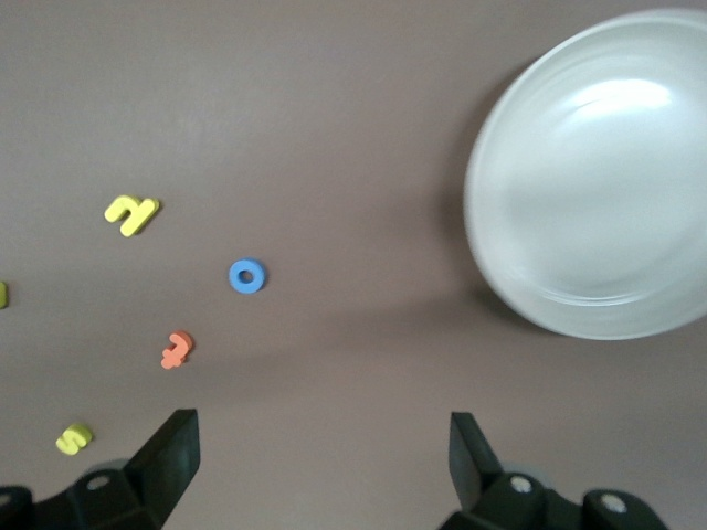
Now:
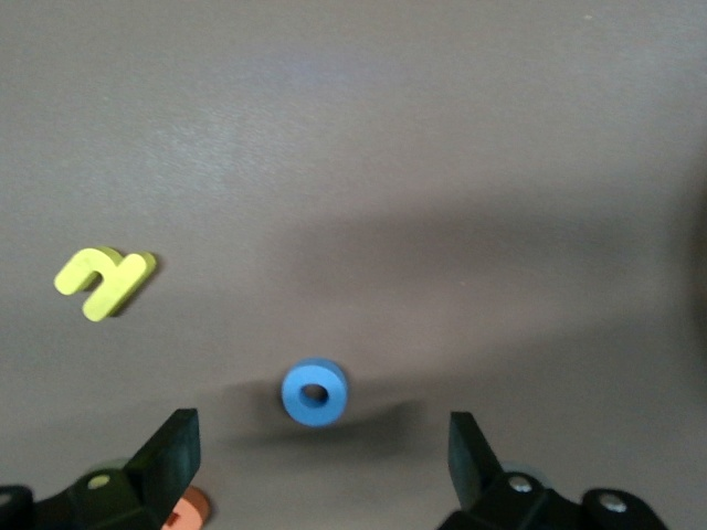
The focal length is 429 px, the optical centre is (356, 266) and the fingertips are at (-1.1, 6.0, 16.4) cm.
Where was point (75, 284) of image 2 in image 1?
[115, 216]
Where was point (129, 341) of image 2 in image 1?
[145, 248]
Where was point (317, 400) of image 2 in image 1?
[246, 280]
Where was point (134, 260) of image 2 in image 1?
[147, 203]
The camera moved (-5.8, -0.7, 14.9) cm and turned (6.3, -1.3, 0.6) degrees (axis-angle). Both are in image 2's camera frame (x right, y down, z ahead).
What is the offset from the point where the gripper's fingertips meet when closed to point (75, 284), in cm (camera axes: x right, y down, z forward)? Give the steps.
Match in image 1: (115, 216)
Lens distortion: small
Corrected for the turn = (115, 216) rotated by (-6.3, 1.3, -0.6) degrees = (129, 266)
Parallax in x = 129 - 75 = 54 px
Pixels from centre = 129 - 356 = -227 px
Depth = (focal length × move right - pixels from centre × move ahead) / parallax = (429 × (-5.8) - (-227) × 14.9) / 54 = (-2488.2 - (-3382.3)) / 54 = 894.1 / 54 = 16.6 cm
Right of the camera = (x - centre x) × depth / focal length = (75 - 356) × 16.6 / 429 = -10.9 cm
Down from the camera = (y - centre y) × depth / focal length = (284 - 266) × 16.6 / 429 = 0.7 cm
Offset = (right, down, depth) - fingertips = (-10.9, 0.7, 16.6) - (-1.1, 6.0, 16.4) = (-9.8, -5.3, 0.2) cm
Between the fingers? no
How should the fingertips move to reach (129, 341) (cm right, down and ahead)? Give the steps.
Match in image 1: (145, 248)
Lens distortion: small
Corrected for the turn = (145, 248) rotated by (-6.3, 1.3, -0.6) degrees = (157, 297)
Parallax in y = 297 - 341 = -44 px
Pixels from centre = 297 - 266 = 31 px
Depth = (focal length × move down - pixels from centre × move ahead) / parallax = (429 × (-0.7) - 31 × 14.9) / (-44) = (-300.3 - 461.9) / (-44) = -762.2 / (-44) = 17.3 cm
Right of the camera = (x - centre x) × depth / focal length = (129 - 356) × 17.3 / 429 = -9.2 cm
Down from the camera = (y - centre y) × depth / focal length = (341 - 266) × 17.3 / 429 = 3.0 cm
Offset = (right, down, depth) - fingertips = (-9.2, 3.0, 17.3) - (-1.1, 6.0, 16.4) = (-8.1, -3.0, 0.9) cm
Between the fingers? no
